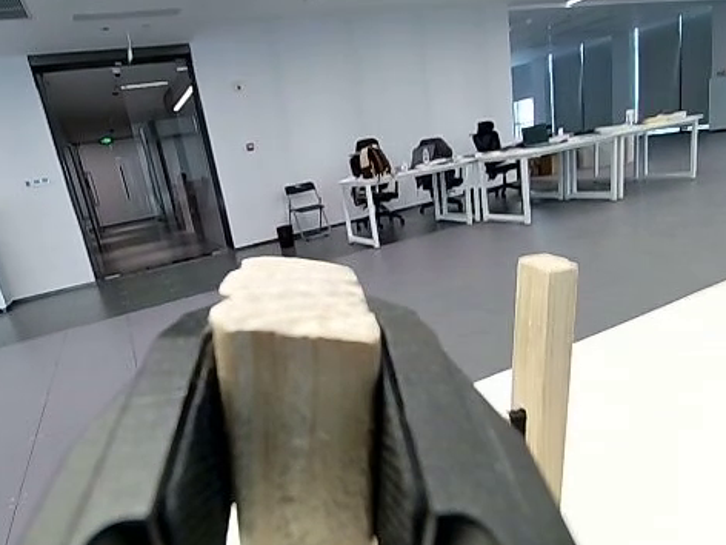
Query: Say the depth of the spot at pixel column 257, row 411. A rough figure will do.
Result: ~7 centimetres.
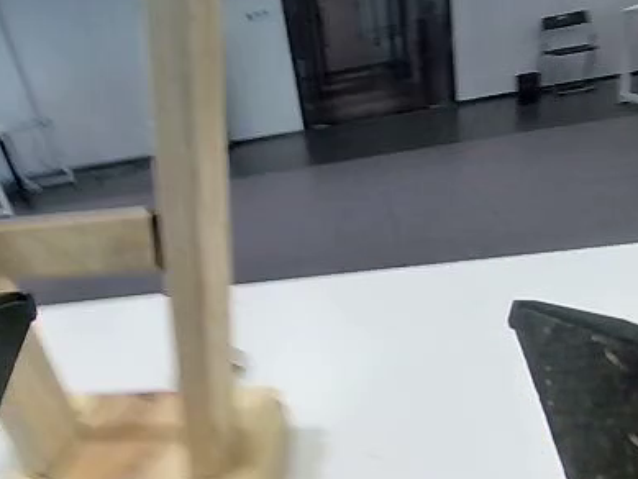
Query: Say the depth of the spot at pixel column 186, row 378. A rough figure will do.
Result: ~22 centimetres.
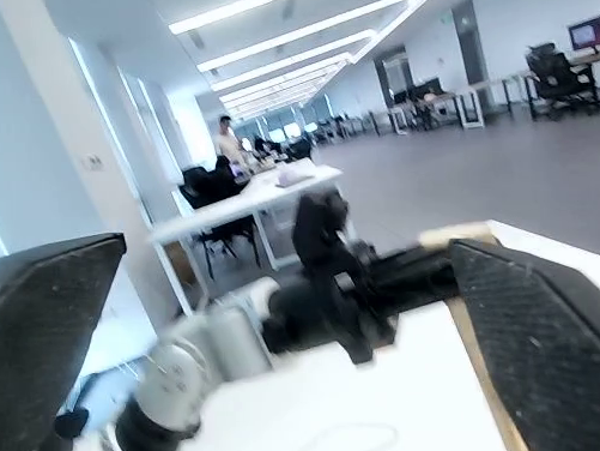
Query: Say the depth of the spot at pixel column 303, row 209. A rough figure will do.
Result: ~21 centimetres.
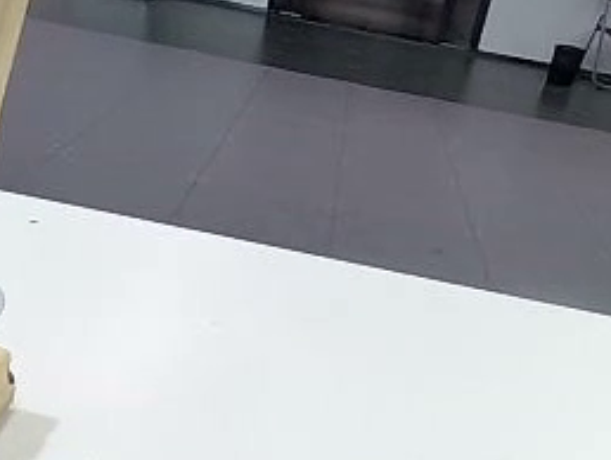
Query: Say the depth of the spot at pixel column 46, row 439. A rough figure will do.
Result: ~28 centimetres.
